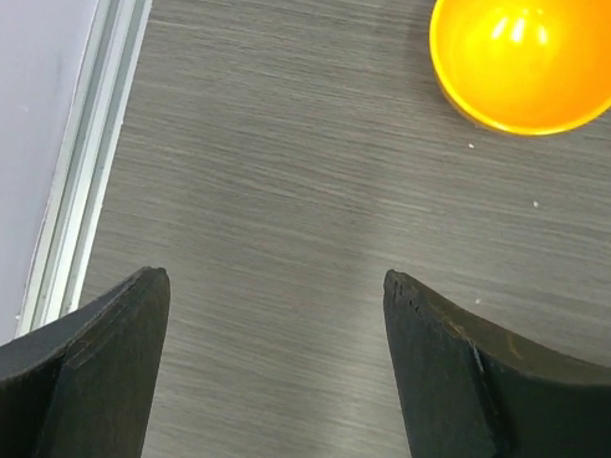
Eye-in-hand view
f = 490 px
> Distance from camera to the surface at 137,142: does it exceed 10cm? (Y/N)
Y.
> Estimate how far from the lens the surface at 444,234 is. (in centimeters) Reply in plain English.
The camera is 32.4cm from the surface at 444,234.
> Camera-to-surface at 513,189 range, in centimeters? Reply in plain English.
I'd say 32.2cm.
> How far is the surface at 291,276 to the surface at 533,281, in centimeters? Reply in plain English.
Roughly 15.6cm in a straight line.
